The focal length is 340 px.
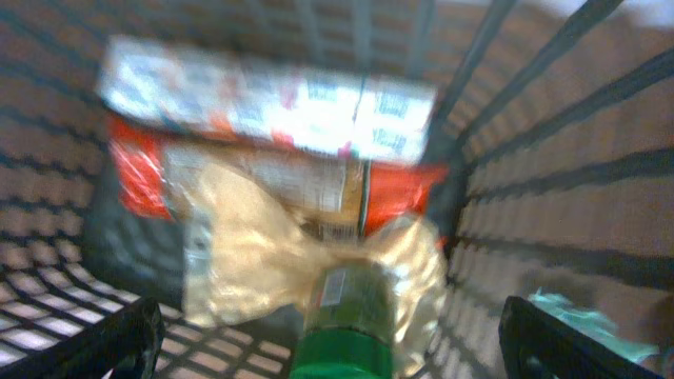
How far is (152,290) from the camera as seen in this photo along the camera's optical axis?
1.099ft

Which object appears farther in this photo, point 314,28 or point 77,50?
point 77,50

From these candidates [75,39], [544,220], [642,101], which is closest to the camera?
[642,101]

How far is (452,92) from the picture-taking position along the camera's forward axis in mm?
249

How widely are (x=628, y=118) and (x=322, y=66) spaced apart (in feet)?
0.631

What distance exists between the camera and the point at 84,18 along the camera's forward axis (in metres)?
0.272

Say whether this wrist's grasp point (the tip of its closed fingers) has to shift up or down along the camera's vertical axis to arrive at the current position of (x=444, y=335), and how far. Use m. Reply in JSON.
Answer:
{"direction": "down", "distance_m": 0.077}

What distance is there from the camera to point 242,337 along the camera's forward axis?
0.986ft

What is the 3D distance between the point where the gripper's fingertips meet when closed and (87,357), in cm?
5.6

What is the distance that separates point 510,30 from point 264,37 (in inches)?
6.34

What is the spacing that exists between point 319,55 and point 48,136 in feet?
0.808

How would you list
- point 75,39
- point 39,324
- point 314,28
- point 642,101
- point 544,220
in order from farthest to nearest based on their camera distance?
point 75,39 > point 39,324 > point 314,28 > point 544,220 > point 642,101

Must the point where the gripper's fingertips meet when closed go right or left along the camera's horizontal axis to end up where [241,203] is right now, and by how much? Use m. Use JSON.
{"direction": "left", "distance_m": 0.076}

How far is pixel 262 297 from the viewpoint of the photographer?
0.998 feet

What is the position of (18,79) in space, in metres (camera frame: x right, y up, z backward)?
(-0.243, 0.084, -0.261)

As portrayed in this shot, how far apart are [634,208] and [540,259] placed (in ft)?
0.180

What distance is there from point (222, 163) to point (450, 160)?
0.201 metres

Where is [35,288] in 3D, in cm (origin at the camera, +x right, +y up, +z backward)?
(-24.6, -8.3, -27.9)

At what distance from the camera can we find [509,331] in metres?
0.091

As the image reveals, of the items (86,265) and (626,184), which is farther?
(86,265)

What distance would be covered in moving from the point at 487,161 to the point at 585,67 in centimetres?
11.8

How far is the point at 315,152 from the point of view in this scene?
0.916 ft

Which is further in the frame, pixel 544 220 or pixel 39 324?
pixel 39 324

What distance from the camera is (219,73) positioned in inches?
10.89

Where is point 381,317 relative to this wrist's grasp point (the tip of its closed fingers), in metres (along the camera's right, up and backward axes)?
(0.032, -0.052, -0.135)

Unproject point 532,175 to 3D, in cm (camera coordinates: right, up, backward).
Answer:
(11.2, 0.7, -19.1)

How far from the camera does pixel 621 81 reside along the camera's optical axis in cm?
13.2
